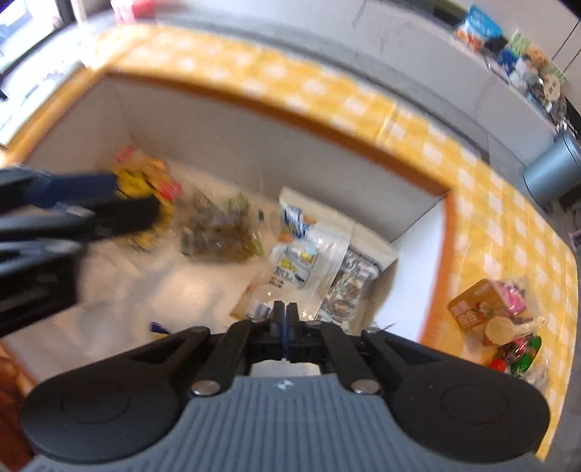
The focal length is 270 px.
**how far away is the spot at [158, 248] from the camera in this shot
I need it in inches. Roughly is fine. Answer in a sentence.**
From the lens, the spot at [158, 248] is about 9 inches away.

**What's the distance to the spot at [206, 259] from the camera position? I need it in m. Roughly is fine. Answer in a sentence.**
The z-distance from the camera to the spot at [206, 259] is 0.22 metres.

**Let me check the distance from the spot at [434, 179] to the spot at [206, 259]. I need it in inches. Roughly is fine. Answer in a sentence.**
Taking depth into account, the spot at [434, 179] and the spot at [206, 259] are 7 inches apart.

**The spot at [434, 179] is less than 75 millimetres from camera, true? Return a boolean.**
false

